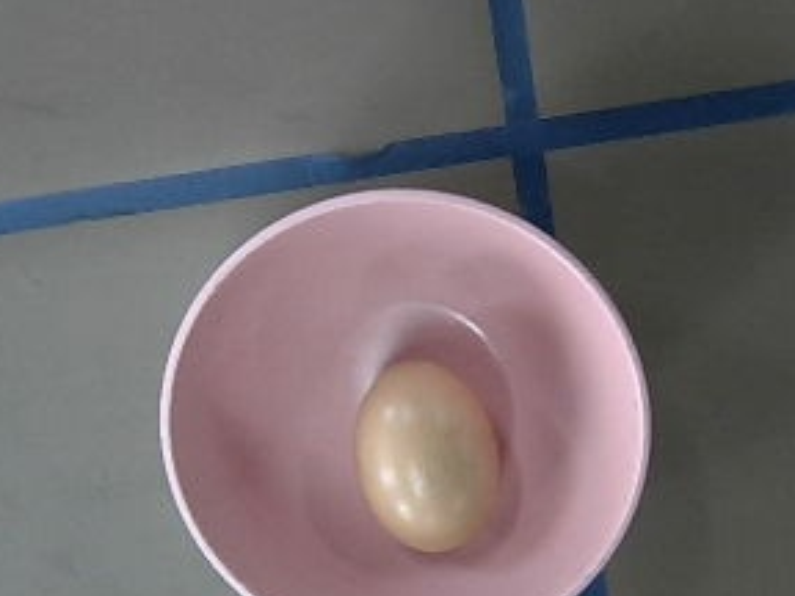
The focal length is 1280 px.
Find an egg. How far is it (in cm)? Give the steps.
Location: (426, 456)
Endpoints: (429, 362), (429, 553)
Apparent span = 553 - 362 = 191 px
Physical span ≈ 5.7 cm
Depth = focal length × physical span / apparent span = 1280 × 5.7 / 191 = 38.2 cm
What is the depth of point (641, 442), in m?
0.351
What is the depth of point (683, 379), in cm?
40.4
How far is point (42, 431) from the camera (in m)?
0.407
